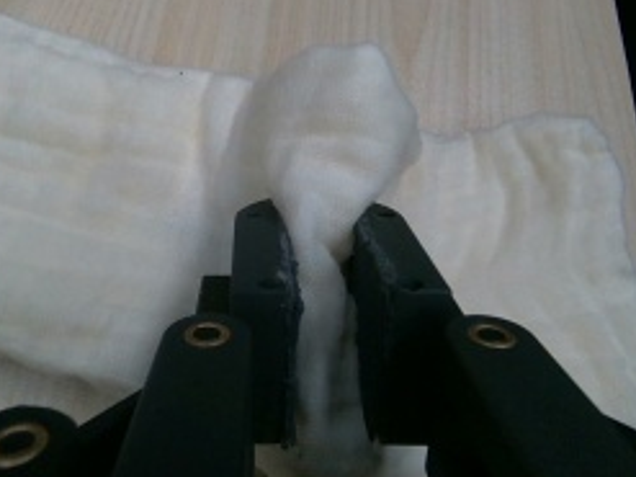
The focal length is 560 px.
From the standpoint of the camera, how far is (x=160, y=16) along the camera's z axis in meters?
0.144

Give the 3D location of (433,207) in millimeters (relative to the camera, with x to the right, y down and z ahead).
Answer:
(25, -7, 124)

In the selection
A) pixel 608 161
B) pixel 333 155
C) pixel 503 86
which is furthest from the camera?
pixel 503 86

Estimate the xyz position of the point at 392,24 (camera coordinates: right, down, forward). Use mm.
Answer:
(21, -61, 160)

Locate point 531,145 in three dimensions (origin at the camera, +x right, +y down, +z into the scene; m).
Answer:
(0.050, -0.022, 0.136)

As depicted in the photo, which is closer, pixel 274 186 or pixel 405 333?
pixel 405 333

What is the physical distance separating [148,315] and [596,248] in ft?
0.308

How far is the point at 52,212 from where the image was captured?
0.120 m

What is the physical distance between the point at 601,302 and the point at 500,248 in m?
0.021

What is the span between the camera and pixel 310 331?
9.4cm

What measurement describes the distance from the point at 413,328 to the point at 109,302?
5.8 centimetres

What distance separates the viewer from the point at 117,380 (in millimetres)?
100

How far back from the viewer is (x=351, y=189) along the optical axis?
0.359 feet

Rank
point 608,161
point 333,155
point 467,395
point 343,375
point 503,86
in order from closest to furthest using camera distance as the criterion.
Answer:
point 467,395 < point 343,375 < point 333,155 < point 608,161 < point 503,86

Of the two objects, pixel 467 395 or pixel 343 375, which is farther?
pixel 343 375

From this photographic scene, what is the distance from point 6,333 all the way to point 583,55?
0.171m

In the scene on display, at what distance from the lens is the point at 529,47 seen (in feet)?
0.549

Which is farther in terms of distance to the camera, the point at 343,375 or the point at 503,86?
the point at 503,86

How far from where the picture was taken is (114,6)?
0.142 m

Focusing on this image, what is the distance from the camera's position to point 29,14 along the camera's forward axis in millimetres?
136

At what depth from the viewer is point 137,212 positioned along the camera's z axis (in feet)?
0.378

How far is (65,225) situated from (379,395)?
8.0 centimetres

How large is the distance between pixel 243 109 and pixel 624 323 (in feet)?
0.294
